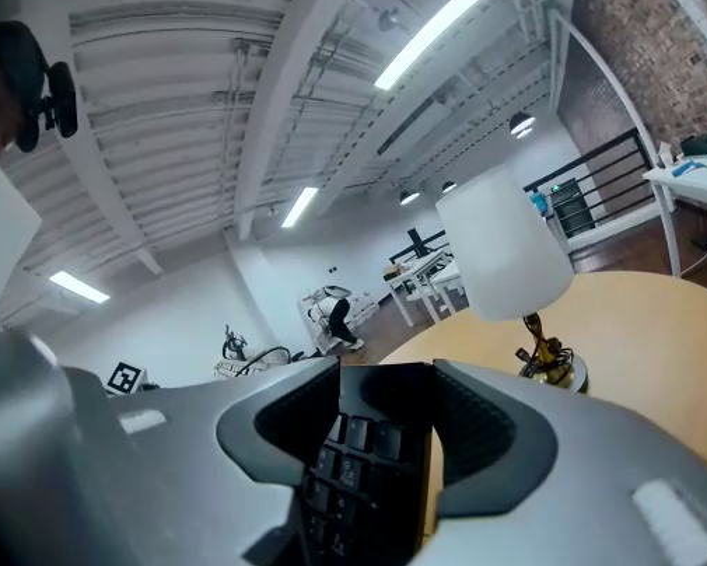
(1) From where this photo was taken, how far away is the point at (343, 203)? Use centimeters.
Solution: About 533.1 centimeters.
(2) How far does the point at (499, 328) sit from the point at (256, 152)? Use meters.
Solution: About 2.467 meters.
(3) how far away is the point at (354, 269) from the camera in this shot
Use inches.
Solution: About 205.5 inches.
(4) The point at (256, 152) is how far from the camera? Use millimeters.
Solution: About 1892 millimeters.
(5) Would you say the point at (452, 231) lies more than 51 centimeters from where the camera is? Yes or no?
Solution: No.
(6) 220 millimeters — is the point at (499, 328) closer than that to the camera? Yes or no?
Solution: No.
